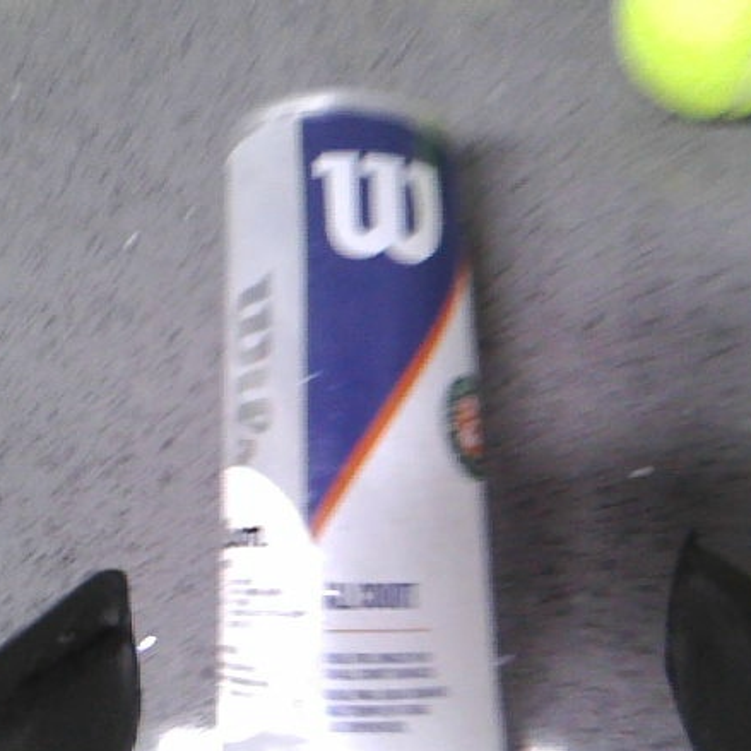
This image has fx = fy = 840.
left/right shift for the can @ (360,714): Left: 10mm.
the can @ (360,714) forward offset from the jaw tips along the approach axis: 65mm.
